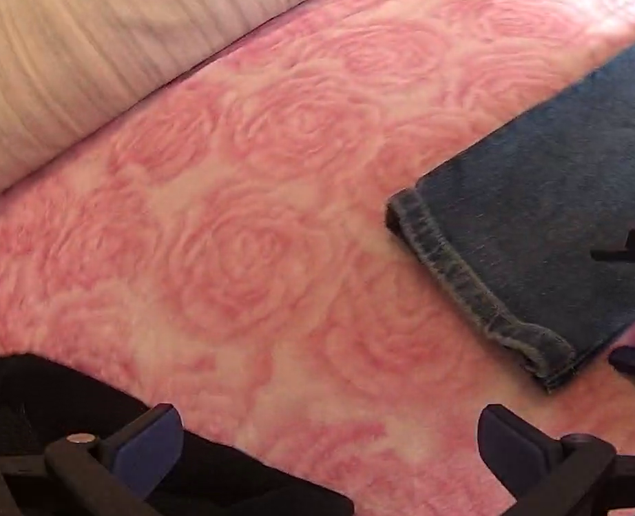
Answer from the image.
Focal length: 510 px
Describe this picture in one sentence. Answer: A gripper's two dark jaws are held over a pink rose-patterned fabric with a piece of blue denim on the right, black fabric at the lower left and a pale fabric item at the upper left.
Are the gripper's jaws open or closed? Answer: They are open.
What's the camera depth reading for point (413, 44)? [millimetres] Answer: 431
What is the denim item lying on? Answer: The denim is lying on the pink fabric with the rose pattern.
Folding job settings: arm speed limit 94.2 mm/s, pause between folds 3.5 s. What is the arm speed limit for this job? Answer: The arm speed limit is 94.2 mm/s.
